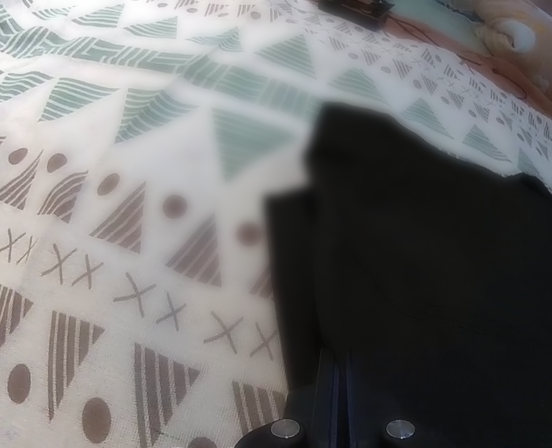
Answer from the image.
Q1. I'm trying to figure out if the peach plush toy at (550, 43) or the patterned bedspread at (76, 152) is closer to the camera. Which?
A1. The patterned bedspread.

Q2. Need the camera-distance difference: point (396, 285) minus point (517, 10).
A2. About -47.2 centimetres.

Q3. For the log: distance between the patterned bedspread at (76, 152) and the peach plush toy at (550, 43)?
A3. About 97.0 centimetres.

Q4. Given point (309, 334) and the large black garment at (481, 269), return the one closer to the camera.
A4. Point (309, 334).

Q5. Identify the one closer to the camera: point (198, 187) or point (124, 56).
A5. Point (198, 187).

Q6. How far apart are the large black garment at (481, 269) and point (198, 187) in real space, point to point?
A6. About 18.8 centimetres.

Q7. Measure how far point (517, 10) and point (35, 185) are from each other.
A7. About 104.2 centimetres.

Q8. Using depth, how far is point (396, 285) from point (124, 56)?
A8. About 30.8 centimetres.

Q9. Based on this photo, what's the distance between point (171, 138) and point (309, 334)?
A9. About 15.8 centimetres.

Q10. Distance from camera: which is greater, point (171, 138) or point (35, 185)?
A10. Point (171, 138).

